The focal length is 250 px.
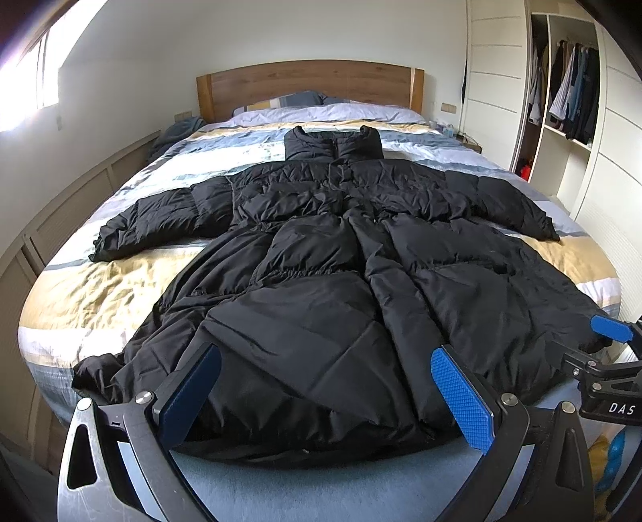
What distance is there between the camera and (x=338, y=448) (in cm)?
12.2

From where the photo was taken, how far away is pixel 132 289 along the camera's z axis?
0.324 meters

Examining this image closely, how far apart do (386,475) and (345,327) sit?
0.133m

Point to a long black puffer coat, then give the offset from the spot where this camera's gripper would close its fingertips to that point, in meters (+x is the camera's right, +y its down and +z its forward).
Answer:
[333,273], offset (0.008, -0.034, 0.110)

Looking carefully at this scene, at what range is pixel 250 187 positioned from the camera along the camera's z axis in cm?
46.0

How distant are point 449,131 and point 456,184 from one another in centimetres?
176.4

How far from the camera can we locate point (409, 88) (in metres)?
1.545

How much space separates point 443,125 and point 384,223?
84.43 inches

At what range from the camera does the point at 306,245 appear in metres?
0.273

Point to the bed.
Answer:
(100, 293)

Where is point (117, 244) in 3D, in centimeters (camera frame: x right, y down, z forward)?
(-39.4, -5.4, 34.1)

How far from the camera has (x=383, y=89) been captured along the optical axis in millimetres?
1559

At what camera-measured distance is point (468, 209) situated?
380mm

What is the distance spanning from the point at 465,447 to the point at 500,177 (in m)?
0.910

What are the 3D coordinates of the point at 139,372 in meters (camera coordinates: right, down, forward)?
(-0.119, 0.063, 0.115)

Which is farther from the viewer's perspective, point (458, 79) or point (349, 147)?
point (458, 79)

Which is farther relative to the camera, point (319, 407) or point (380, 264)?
point (380, 264)

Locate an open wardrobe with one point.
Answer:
[570, 100]

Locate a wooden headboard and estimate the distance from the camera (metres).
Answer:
(309, 86), 1.513 metres

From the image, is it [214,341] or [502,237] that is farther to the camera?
[502,237]

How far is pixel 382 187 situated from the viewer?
0.508 metres
